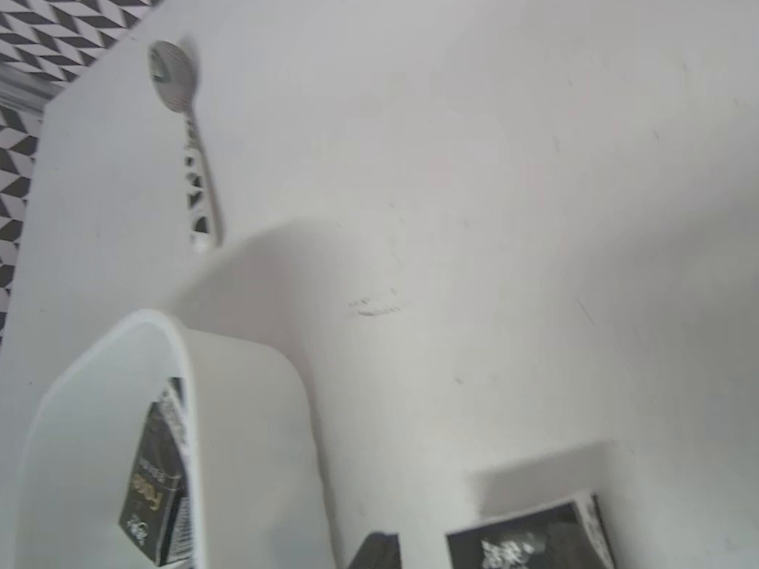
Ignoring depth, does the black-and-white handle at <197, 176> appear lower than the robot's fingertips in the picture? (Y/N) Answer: N
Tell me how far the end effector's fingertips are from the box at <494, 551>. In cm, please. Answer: 5.3cm
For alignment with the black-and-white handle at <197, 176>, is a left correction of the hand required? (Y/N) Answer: Y
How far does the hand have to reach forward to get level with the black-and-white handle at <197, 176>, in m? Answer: 0.224m
